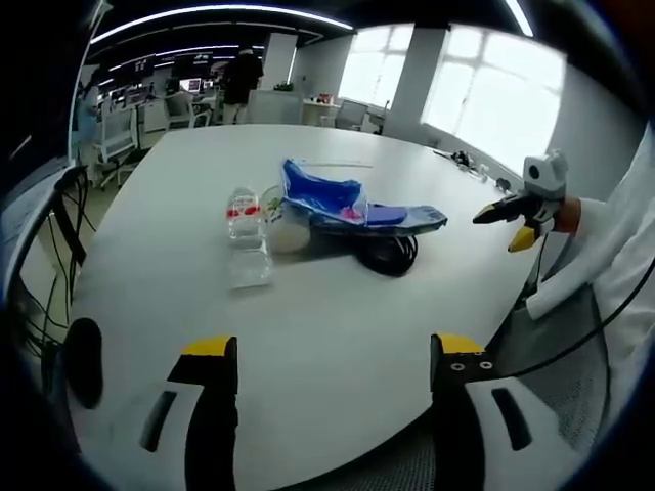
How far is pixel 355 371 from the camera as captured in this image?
7.20 inches

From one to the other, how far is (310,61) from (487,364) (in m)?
6.810

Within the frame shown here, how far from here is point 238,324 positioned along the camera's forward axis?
0.637 ft

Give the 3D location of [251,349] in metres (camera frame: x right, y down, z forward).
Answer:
(-0.079, 0.101, 0.178)

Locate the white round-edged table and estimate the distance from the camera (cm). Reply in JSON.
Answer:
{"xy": [338, 338], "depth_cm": 20.9}

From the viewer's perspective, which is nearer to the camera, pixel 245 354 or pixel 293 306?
pixel 245 354

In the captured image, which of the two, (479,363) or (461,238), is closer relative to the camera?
(479,363)

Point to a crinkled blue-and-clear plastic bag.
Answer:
[325,192]

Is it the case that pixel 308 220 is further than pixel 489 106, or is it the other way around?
pixel 489 106

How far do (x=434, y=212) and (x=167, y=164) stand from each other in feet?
2.169

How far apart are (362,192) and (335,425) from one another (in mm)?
307

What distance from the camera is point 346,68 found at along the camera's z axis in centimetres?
349.8

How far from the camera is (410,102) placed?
250.2 cm

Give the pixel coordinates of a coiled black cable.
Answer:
(389, 254)

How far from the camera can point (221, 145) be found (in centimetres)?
59.1

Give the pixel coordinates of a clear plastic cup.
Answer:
(251, 263)

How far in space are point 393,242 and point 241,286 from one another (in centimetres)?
23.4

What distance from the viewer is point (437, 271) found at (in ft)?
1.076

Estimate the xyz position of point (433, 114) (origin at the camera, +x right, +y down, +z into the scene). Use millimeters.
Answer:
(1354, -1765, 2329)

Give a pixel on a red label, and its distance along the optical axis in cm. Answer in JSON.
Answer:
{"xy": [247, 211], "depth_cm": 24.9}

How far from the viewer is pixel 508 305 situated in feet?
0.968

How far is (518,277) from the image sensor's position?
1.232ft
